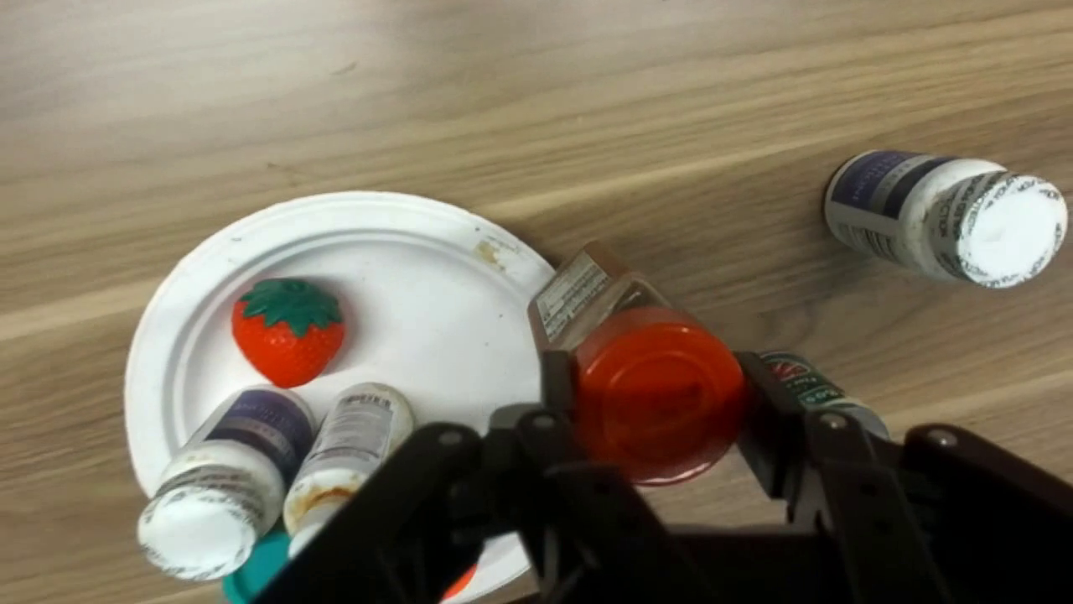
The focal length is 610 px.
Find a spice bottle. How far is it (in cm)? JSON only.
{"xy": [962, 219], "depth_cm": 21.0}
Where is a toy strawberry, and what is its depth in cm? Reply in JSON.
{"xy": [285, 315], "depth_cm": 23.6}
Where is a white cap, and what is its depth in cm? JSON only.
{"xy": [195, 523], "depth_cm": 21.7}
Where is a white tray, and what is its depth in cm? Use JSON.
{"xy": [433, 275], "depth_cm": 28.1}
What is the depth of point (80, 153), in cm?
25.5
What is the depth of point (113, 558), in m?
0.316
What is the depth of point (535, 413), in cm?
12.8
